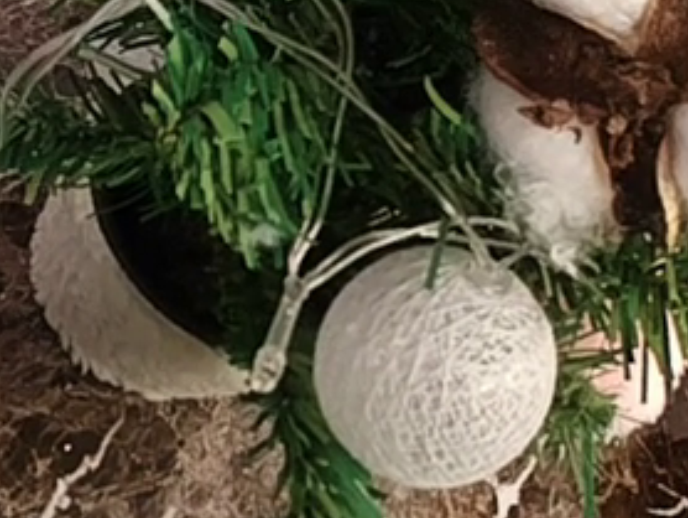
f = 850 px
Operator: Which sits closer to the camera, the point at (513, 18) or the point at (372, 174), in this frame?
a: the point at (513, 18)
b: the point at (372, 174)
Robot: a
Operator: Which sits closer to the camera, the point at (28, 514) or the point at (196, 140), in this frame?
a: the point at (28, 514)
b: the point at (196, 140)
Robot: b
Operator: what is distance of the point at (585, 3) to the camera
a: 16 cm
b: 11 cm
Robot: b
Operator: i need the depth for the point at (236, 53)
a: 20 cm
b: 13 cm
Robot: b
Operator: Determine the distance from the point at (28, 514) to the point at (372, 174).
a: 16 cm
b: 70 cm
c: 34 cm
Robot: a
